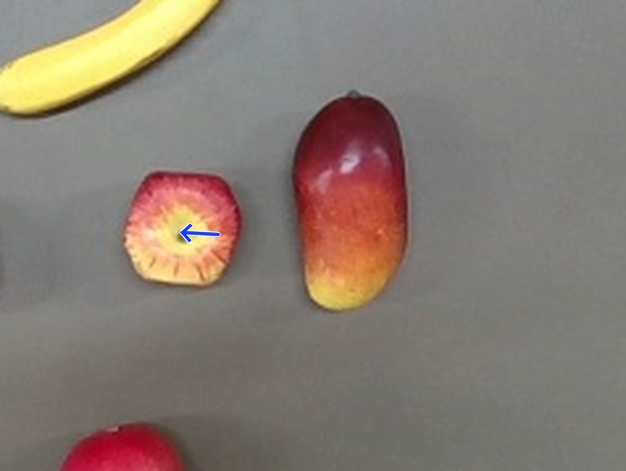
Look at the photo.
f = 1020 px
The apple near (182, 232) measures 6.2 centimetres across.
